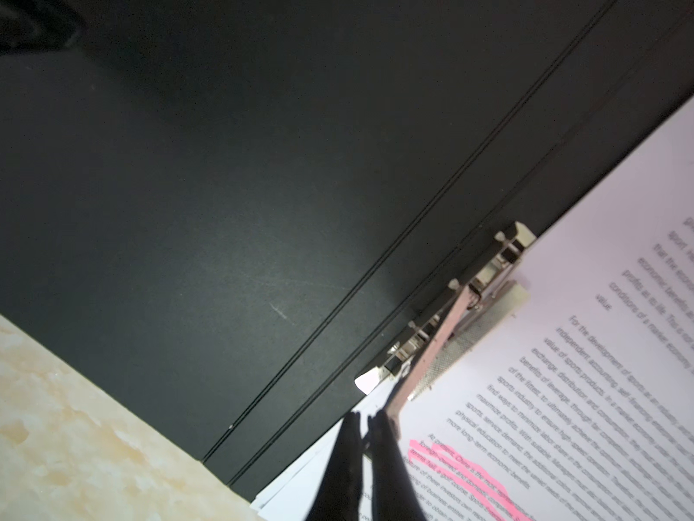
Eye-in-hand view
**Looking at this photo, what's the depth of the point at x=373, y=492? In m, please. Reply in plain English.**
From the lens, the point at x=373, y=492 is about 0.064 m away.

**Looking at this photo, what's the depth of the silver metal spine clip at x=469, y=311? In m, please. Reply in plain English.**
From the lens, the silver metal spine clip at x=469, y=311 is about 0.118 m away.

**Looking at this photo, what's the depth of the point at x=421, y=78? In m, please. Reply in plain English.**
From the lens, the point at x=421, y=78 is about 0.103 m away.

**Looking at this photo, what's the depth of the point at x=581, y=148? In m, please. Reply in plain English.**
From the lens, the point at x=581, y=148 is about 0.100 m away.

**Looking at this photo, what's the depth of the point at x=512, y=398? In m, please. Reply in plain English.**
From the lens, the point at x=512, y=398 is about 0.130 m away.

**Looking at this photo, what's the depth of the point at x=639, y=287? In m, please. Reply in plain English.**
From the lens, the point at x=639, y=287 is about 0.109 m away.

